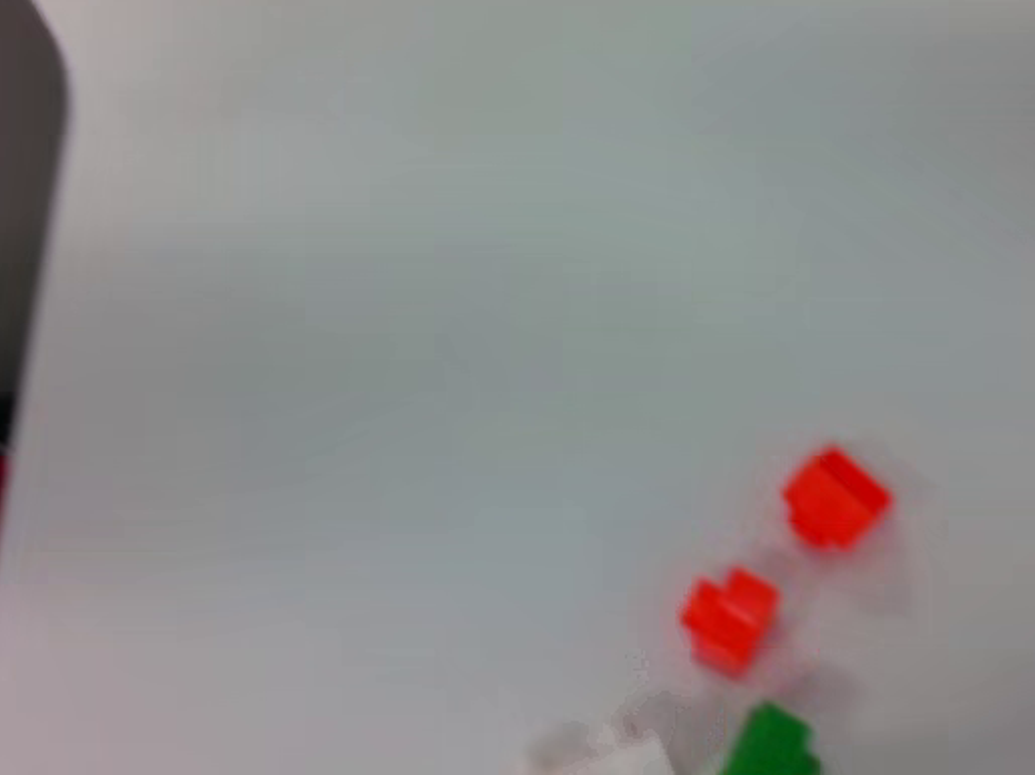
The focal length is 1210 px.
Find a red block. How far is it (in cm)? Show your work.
Location: (833, 494)
Edges: (801, 538), (862, 468)
Apparent size = sqrt((862 - 801)^2 + (538 - 468)^2) = 93 px
Real size: about 1.7 cm
Depth = focal length * real size / apparent size = 1210 * 1.7 / 93 = 22.1 cm
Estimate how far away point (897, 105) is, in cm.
26.3
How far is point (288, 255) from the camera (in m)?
0.258
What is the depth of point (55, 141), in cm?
74.8
